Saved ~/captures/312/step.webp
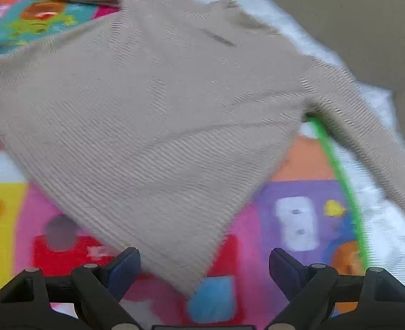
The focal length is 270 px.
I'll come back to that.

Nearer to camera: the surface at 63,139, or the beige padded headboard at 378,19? surface at 63,139
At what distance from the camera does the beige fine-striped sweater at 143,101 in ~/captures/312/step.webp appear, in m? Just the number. 0.238
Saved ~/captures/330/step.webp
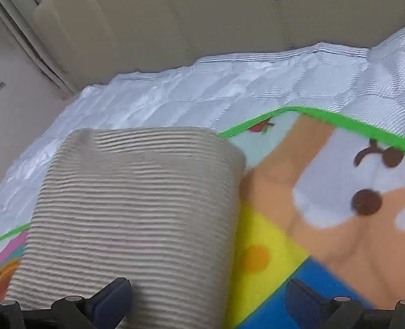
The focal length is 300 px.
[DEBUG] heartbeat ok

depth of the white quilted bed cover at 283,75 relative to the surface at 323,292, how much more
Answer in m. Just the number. 0.205
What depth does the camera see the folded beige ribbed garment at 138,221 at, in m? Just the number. 0.160
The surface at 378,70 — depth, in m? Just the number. 0.272
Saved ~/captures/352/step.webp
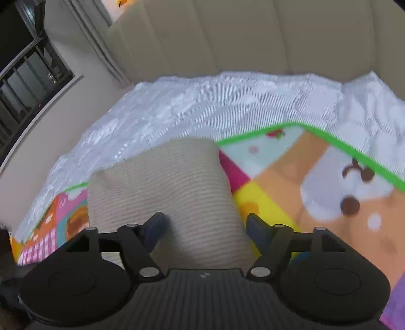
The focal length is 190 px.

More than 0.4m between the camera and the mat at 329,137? no
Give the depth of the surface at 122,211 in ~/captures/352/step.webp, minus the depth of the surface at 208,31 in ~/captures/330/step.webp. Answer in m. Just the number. -0.341
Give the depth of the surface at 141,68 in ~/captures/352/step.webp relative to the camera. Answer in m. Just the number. 0.625
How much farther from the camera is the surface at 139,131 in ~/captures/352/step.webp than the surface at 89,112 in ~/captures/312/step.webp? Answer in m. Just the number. 0.167
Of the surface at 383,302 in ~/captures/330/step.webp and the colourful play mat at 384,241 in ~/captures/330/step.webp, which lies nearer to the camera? surface at 383,302 in ~/captures/330/step.webp
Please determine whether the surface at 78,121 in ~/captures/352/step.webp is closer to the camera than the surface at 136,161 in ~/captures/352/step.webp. no
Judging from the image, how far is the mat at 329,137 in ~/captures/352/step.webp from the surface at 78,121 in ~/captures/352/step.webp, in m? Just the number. 1.528
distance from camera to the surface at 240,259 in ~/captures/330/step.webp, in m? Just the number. 0.198
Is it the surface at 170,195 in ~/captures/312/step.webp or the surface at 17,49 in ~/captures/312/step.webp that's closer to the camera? surface at 170,195 in ~/captures/312/step.webp
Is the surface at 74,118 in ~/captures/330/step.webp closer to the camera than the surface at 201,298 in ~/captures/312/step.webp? no
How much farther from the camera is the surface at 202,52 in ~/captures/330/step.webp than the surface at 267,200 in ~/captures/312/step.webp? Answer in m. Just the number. 0.317
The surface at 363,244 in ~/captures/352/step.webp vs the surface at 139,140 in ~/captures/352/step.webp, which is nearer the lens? surface at 363,244 in ~/captures/352/step.webp
